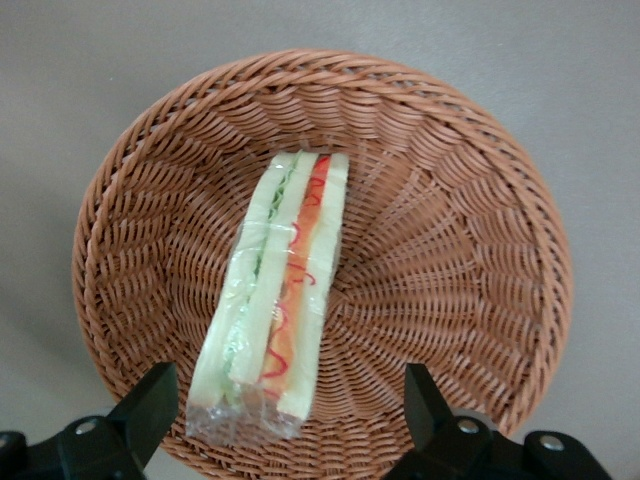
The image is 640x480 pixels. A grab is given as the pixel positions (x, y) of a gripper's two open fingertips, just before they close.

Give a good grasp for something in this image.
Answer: [[189, 336], [344, 362]]

